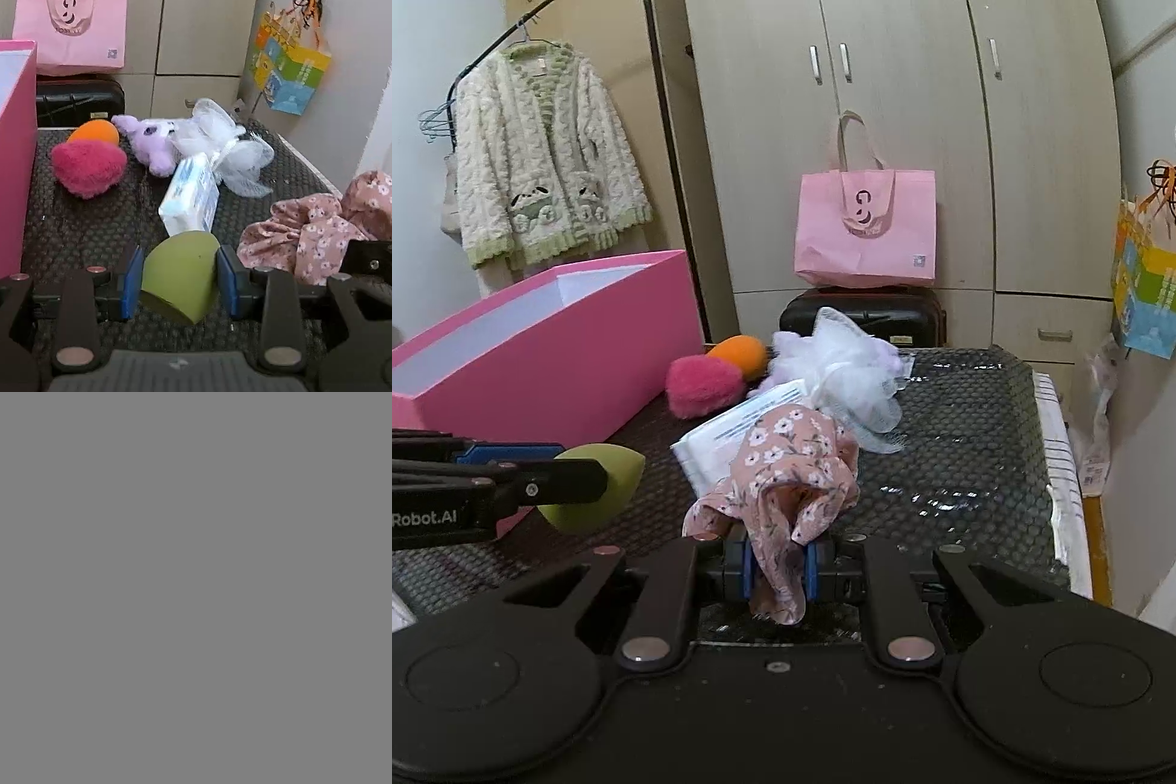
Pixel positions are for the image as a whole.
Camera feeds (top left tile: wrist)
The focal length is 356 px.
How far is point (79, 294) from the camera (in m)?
0.087
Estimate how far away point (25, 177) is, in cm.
25.9
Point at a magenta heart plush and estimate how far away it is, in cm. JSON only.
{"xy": [89, 167], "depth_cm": 28.3}
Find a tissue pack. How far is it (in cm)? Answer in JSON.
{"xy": [191, 196], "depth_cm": 25.3}
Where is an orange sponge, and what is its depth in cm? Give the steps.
Position in the image: (94, 131)
Opposite edges: (74, 130), (118, 133)
Size in pixels = √((118 - 74)² + (133 - 130)²) = 44 px
True size ≈ 4.3 cm
Distance from the camera = focal length · true size / size in pixels = 356 · 4.3 / 44 = 34.8 cm
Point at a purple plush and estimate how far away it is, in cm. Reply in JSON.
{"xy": [148, 139], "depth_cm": 34.0}
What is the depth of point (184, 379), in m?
0.052
